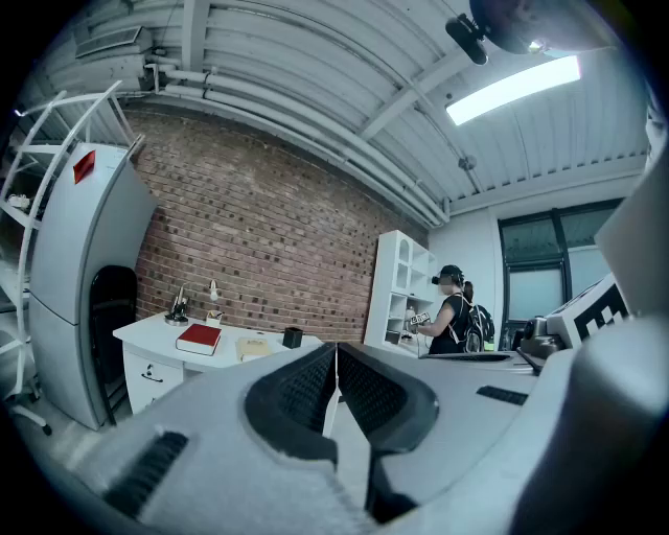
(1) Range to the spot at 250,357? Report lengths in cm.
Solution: Around 58.8cm
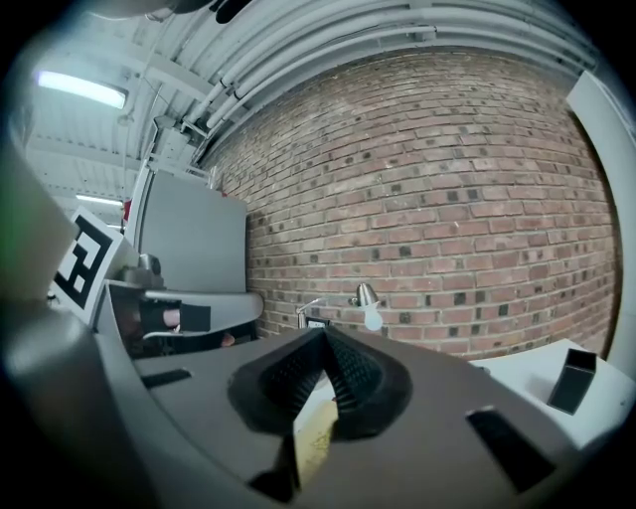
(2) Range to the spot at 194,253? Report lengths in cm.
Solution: Around 50.9cm
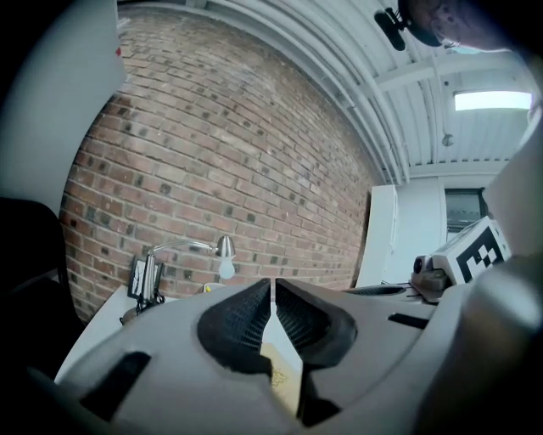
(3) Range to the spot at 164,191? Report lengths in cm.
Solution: Around 37.3cm
